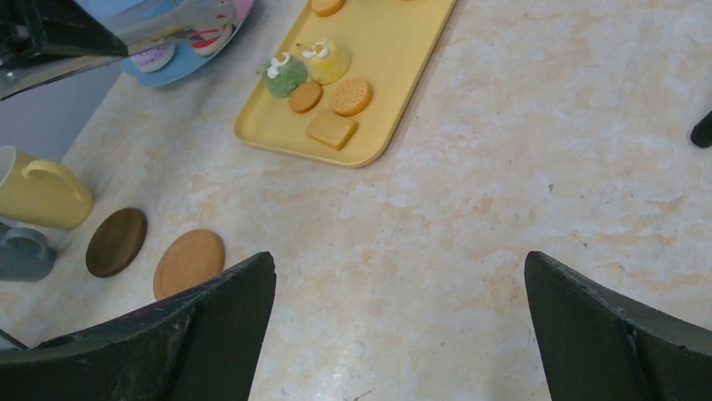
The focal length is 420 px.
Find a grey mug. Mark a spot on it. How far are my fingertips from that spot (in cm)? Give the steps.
Where the fingertips would meet: pixel (399, 260), depth ≈ 14.9 cm
Grey mug: pixel (21, 255), depth ≈ 51.3 cm
Forward = object depth - fingertip depth = 51.3 - 14.9 = 36.4 cm
Right of the fingertips ≈ -47.5 cm
Down from the fingertips ≈ 4.5 cm
Distance = √(forward² + right² + down²) = √(36.4² + (-47.5)² + 4.5²) = 60.0 cm
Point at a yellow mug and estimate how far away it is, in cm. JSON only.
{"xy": [36, 194], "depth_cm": 50.4}
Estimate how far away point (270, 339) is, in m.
0.381
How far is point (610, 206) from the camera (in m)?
0.325
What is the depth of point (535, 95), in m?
0.393
